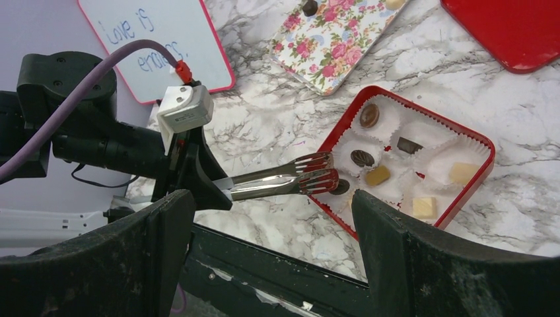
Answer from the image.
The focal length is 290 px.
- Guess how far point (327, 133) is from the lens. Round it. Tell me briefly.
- 19 inches or so.
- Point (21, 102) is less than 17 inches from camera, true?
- yes
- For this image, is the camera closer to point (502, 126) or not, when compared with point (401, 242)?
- no
